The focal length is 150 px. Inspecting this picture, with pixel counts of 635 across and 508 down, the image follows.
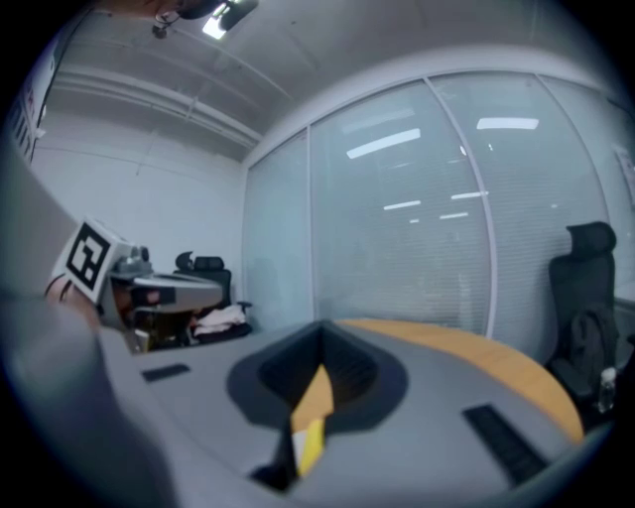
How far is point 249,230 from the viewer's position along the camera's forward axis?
1.644 metres

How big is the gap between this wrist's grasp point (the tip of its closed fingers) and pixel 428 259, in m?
0.773

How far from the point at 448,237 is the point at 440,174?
34.3cm

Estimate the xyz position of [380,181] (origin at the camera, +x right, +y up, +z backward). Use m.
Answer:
(0.359, 0.410, -0.815)

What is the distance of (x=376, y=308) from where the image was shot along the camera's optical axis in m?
0.792

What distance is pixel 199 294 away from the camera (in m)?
0.127

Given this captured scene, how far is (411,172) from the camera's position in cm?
71.0

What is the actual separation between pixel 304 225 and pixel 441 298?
1.002 m

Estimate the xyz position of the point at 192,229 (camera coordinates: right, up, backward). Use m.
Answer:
(-1.463, 0.225, -1.397)

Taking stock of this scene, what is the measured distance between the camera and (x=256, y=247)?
1536 mm

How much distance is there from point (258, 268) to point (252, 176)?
1.191 m

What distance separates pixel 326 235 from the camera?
40.11 inches

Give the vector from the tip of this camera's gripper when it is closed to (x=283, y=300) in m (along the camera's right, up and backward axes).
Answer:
(-0.322, -0.395, -1.147)

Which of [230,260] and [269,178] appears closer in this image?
[269,178]

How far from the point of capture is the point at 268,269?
1.392m

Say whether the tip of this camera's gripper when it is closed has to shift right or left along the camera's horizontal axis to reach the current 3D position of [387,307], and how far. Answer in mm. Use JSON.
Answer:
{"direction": "right", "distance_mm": 377}

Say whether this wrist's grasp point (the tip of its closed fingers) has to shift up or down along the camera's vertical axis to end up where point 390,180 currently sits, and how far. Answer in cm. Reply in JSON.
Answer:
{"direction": "up", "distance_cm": 45.8}

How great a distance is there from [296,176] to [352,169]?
54.6 cm

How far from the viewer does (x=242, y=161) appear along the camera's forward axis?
1916mm

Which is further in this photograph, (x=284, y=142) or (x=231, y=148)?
(x=231, y=148)

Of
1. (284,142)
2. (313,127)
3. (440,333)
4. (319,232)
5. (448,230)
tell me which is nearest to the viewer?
(440,333)

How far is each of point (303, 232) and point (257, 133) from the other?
1643 millimetres

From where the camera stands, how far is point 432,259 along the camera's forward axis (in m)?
0.643

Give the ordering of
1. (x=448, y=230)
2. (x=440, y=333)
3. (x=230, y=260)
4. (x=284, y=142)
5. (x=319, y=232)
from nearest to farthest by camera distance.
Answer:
(x=440, y=333), (x=448, y=230), (x=319, y=232), (x=284, y=142), (x=230, y=260)

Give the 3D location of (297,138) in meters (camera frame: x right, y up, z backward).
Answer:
(-0.235, 1.110, -1.283)

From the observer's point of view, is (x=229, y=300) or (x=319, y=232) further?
(x=229, y=300)

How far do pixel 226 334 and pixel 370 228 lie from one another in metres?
1.441
